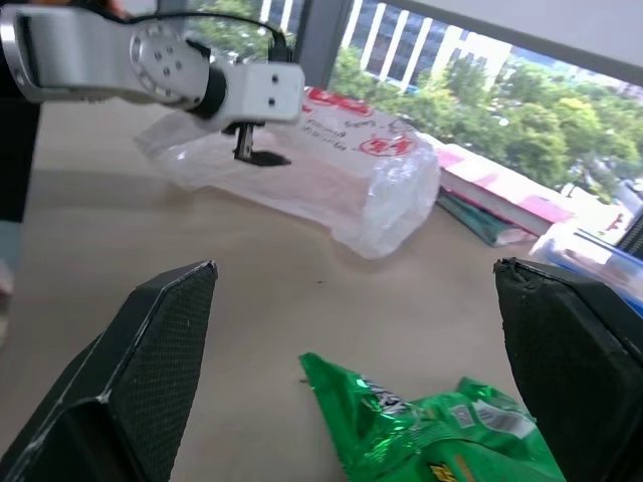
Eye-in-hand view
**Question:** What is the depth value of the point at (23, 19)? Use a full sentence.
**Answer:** From the lens, the point at (23, 19) is about 22.5 centimeters away.

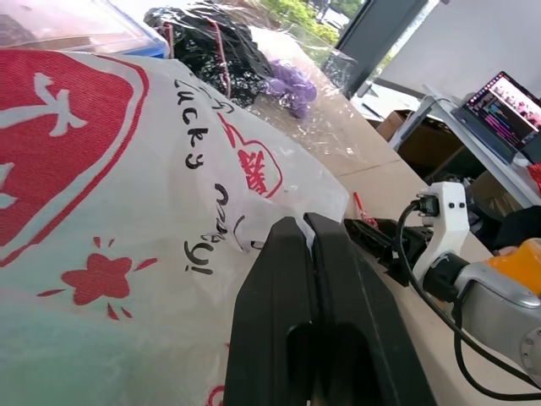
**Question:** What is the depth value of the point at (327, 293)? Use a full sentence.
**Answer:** From the lens, the point at (327, 293) is about 6.4 centimeters away.

